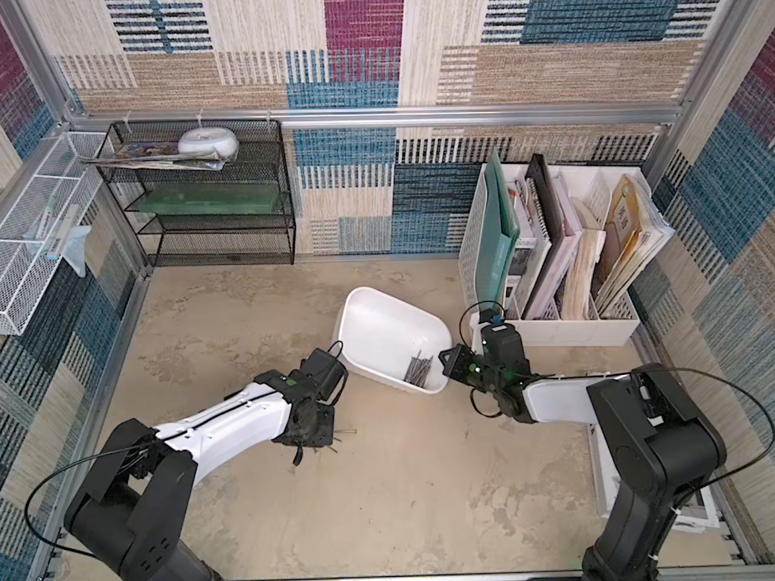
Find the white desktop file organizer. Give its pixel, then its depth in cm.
(552, 256), 86.9 cm
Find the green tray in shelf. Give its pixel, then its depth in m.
(213, 200), 0.963 m
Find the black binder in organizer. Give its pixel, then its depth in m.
(537, 174), 0.943 m
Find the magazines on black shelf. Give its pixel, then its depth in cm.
(210, 150), 80.3 cm
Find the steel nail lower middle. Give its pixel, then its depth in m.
(355, 476), 0.901 m
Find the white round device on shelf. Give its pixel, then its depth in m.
(201, 141), 0.911 m
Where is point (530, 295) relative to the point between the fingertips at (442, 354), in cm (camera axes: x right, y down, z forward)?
16.4, -11.9, -4.3
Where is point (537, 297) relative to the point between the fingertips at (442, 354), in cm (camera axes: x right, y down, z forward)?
17.5, -11.6, -4.9
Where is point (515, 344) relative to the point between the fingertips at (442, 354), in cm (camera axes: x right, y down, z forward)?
7.9, -3.9, -21.9
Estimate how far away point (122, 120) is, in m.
0.926
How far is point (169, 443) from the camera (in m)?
0.482
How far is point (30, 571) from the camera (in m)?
0.836
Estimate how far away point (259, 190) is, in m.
1.080
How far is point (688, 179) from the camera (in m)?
0.976
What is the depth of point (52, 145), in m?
0.882
